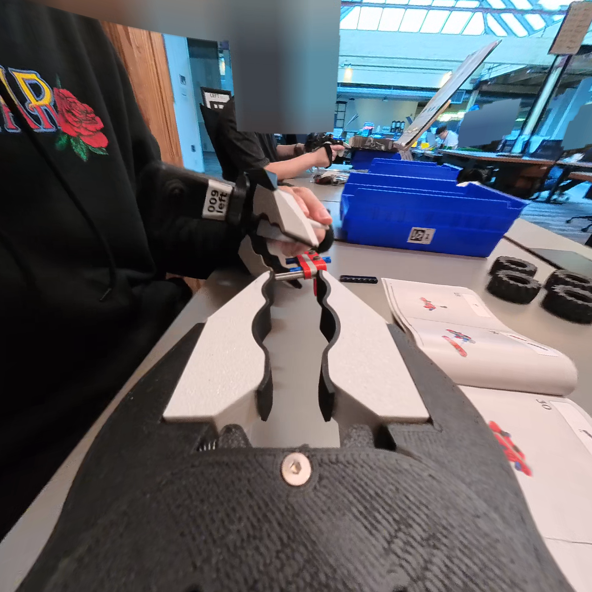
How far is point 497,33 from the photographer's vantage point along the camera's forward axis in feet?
14.940

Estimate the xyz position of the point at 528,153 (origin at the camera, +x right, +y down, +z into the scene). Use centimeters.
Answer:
(325.6, -198.9, 347.2)

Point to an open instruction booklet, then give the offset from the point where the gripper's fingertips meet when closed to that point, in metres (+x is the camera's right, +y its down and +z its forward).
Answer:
(474, 346), offset (0.160, 0.059, 0.071)

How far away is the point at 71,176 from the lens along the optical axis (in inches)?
9.09

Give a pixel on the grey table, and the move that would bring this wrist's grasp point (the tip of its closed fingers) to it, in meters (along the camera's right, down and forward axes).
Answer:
(416, 265), offset (0.204, -0.036, 0.268)

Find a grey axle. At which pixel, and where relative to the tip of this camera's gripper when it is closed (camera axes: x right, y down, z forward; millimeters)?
(285,276), offset (-7, 2, 3)

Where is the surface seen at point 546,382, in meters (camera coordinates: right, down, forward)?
(0.209, 0.072, 0.207)

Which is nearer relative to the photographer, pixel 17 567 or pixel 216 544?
pixel 216 544

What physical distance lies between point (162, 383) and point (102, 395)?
22.5cm

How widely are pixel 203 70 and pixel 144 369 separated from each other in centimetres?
578.5

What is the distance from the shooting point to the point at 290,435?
0.570 feet

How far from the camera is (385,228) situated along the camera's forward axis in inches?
17.93

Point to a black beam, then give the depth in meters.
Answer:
[359, 279], 0.357 meters

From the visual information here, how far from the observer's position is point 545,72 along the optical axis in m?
4.538

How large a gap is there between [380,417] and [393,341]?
30 mm

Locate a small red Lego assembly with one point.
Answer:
(310,266)

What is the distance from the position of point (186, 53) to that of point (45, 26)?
539.6 cm

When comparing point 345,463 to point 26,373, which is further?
point 26,373

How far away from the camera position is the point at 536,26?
4.264 metres

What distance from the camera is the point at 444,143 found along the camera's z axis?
12.795 feet

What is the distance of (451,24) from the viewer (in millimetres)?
4571
